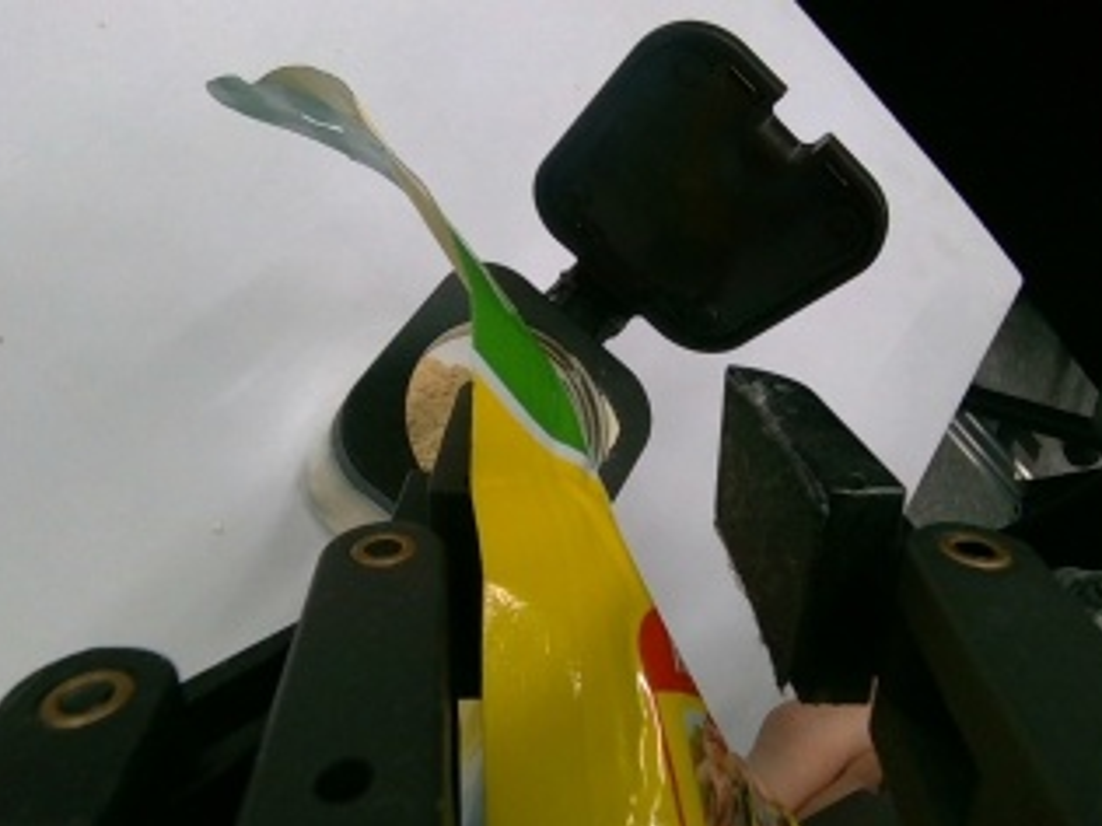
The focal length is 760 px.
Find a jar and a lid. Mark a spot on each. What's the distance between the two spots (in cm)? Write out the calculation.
Jar: at (379, 393), depth ~ 19.2 cm
Lid: at (711, 176), depth ~ 17.8 cm
Difference in the image plane ~ 9.6 cm
Depth difference = 19.2 - 17.8 = 1.4 cm
Distance = sqrt(difference in the image plane**2 + depth difference**2) = sqrt(9.6**2 + 1.4**2) = 9.7 cm
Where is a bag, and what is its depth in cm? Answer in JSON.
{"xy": [564, 614], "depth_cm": 8.0}
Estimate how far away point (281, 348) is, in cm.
26.3
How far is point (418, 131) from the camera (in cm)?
30.7
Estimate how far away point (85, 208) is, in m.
0.247
